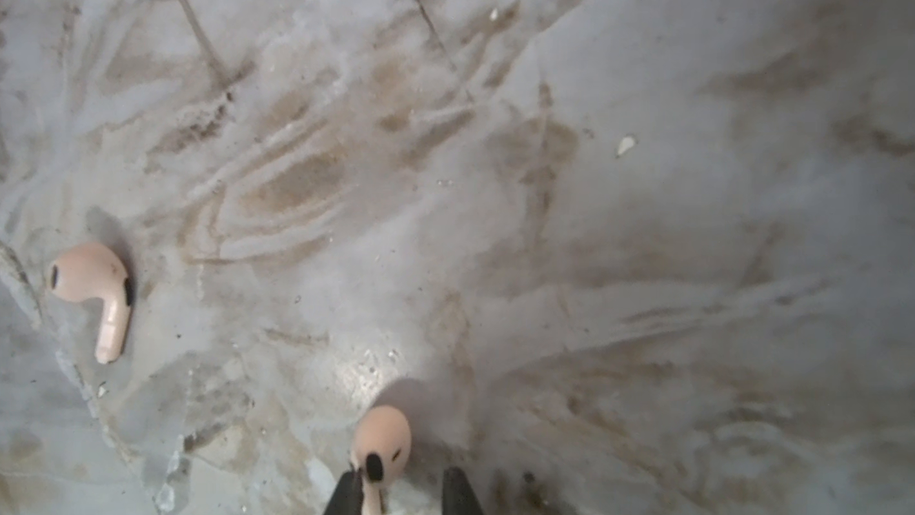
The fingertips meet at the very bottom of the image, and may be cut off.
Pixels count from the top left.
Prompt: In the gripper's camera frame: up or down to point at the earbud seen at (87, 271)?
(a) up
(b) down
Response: a

